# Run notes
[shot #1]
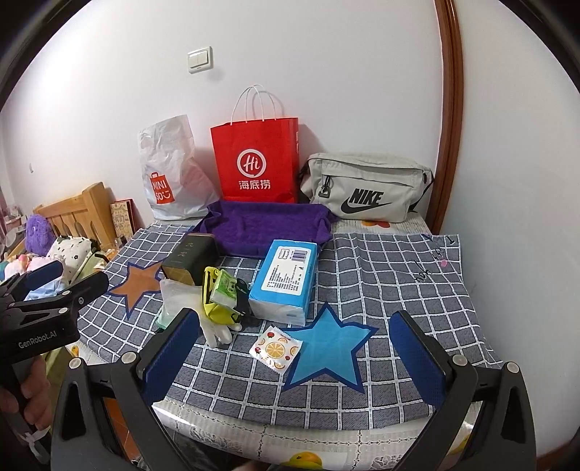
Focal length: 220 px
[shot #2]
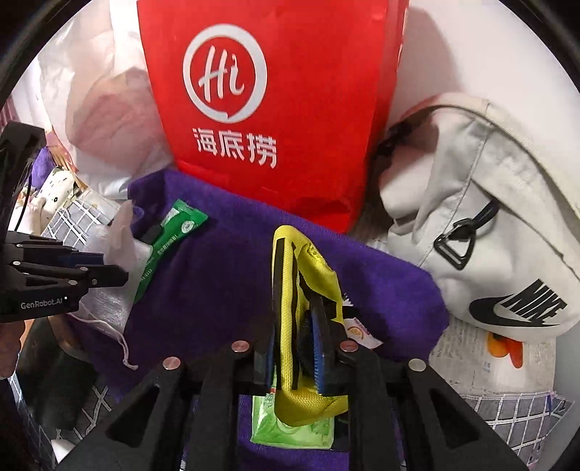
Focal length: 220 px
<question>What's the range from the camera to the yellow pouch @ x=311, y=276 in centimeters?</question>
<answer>12.0 cm</answer>
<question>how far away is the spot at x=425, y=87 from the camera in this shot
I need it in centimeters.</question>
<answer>15.6 cm</answer>
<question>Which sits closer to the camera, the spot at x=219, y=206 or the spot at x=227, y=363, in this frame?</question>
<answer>the spot at x=227, y=363</answer>
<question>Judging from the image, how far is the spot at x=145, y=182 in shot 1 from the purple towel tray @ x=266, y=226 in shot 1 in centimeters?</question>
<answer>44.6 cm</answer>
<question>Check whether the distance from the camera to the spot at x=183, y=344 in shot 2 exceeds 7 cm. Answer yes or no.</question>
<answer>yes</answer>
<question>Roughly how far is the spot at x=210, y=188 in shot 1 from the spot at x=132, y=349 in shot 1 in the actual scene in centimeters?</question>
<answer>51.4 cm</answer>
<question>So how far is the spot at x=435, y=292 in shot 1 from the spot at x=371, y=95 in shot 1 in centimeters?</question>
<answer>57.5 cm</answer>
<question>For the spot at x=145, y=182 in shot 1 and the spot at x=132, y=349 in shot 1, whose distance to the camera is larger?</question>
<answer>the spot at x=145, y=182 in shot 1</answer>
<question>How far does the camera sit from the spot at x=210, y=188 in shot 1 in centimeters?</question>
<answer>65.1 cm</answer>
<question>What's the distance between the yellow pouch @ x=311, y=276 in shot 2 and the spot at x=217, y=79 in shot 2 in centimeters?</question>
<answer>15.9 cm</answer>
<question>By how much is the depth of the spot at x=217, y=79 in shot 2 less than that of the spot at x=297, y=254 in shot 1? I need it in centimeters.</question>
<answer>28.7 cm</answer>
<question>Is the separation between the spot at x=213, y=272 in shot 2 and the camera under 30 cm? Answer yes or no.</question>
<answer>yes</answer>
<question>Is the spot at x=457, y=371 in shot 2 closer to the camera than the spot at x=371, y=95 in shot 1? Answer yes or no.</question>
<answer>yes</answer>
